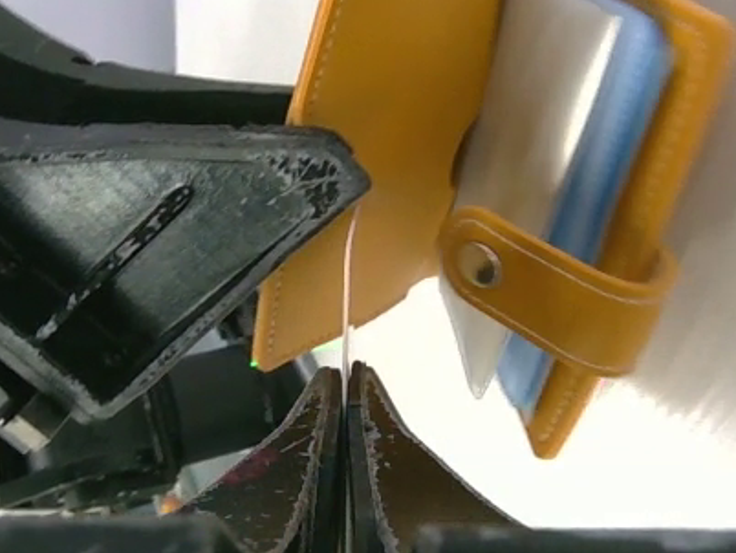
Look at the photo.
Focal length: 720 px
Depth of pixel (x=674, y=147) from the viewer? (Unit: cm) 12.9 cm
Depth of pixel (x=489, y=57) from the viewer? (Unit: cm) 16.3 cm
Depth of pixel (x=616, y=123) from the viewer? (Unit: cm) 13.1 cm
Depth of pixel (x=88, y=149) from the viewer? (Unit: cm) 13.7 cm
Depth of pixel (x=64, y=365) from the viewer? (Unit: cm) 15.4 cm
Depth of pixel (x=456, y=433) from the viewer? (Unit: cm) 24.8 cm
